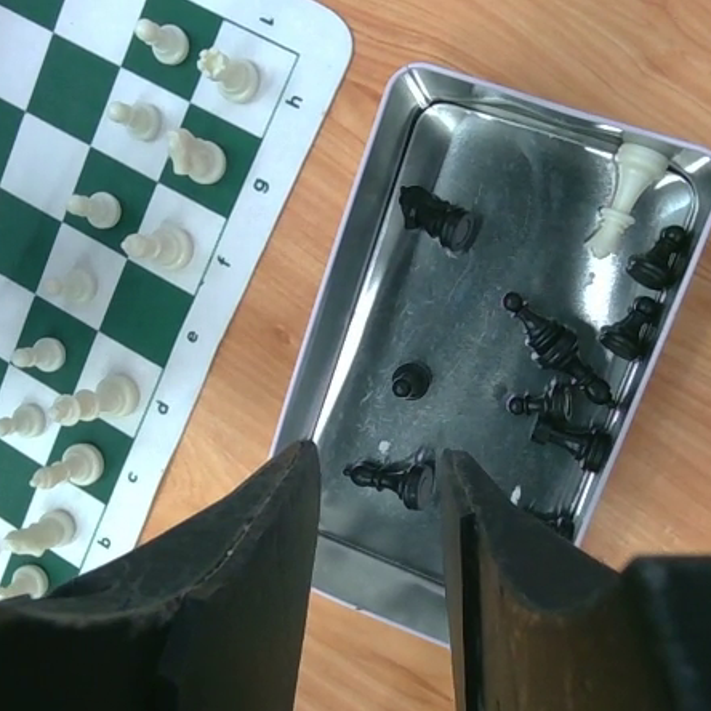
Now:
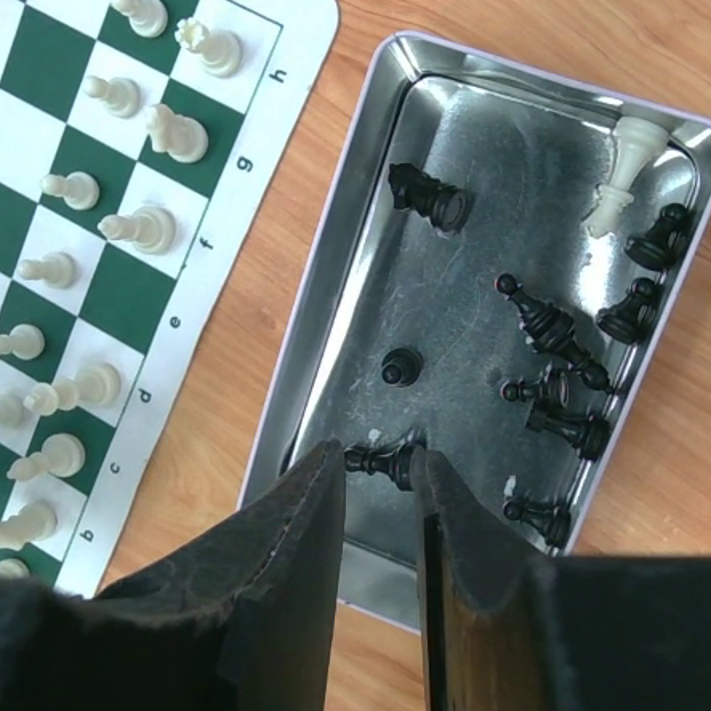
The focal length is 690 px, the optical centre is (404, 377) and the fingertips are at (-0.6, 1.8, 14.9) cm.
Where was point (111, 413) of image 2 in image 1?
[129, 424]
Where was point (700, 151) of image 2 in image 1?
[698, 176]
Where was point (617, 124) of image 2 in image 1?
[618, 150]
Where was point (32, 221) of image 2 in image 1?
[56, 239]
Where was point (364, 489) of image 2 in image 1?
[373, 500]
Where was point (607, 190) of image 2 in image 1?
[609, 212]
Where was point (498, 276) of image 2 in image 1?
[505, 294]
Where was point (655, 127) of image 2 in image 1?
[655, 153]
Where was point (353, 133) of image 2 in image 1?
[366, 159]
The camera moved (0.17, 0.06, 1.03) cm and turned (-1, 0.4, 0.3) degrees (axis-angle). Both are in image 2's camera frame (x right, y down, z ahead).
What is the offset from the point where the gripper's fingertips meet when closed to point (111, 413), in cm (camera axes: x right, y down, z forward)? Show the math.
Same point in image 1: (129, 424)
Lens distortion: small
Without the rotation = (129, 424) rotated by (1, -0.4, -0.3) degrees = (124, 413)
Shift in x = 124 − 111 = 13 px
Pixels from centre = 124 − 404 = -280 px
Depth = (focal length × move right − pixels from centre × move ahead) / shift = (690 × 0.17 − (-280) × 1.03) / 13 = (117.3 − (-288.4)) / 13 = 405.7 / 13 = 31.2 cm
Right of the camera ≈ -13.4 cm
Down from the camera ≈ 1.7 cm
Offset = (right, down, depth) − fingertips = (-13.4, 1.7, 31.2) − (-0.6, 1.8, 14.9) = (-12.8, -0.1, 16.3) cm
Between the fingers? no
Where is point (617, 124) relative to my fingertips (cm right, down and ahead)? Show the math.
Same point in image 1: (618, 150)
Lens distortion: small
Without the rotation = (618, 150) rotated by (1, -0.4, -0.3) degrees = (613, 136)
Shift in y = 136 − 124 = 12 px
Pixels from centre = 136 − 377 = -241 px
Depth = (focal length × move down − pixels from centre × move ahead) / shift = (690 × 0.06 − (-241) × 1.03) / 12 = (41.4 − (-248.23)) / 12 = 289.63 / 12 = 24.1 cm
Right of the camera = (x − centre x) × depth / focal length = (617 − 404) × 24.1 / 690 = 7.4 cm
Down from the camera = (y − centre y) × depth / focal length = (124 − 377) × 24.1 / 690 = -8.8 cm
Offset = (right, down, depth) − fingertips = (7.4, -8.8, 24.1) − (-0.6, 1.8, 14.9) = (8.0, -10.6, 9.2) cm
Between the fingers? no
